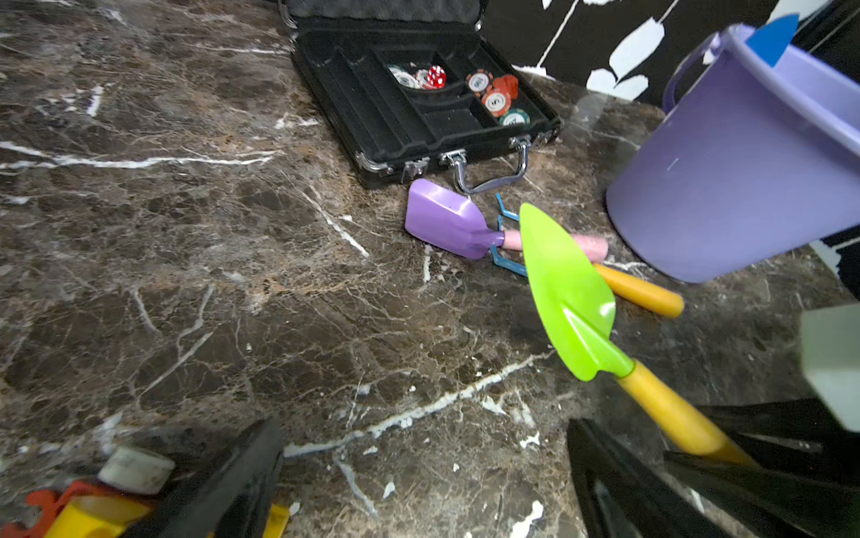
Horizontally in the photo, is the path from the green blade to the lilac bucket seen at 739,184 to the right or to the left?

right

Will moving the gripper forward by 40 cm overshoot the lilac bucket seen at 739,184 at the fingertips?

yes

To reach the lilac bucket seen at 739,184, which vertical direction in the picture must the green blade travel?

up

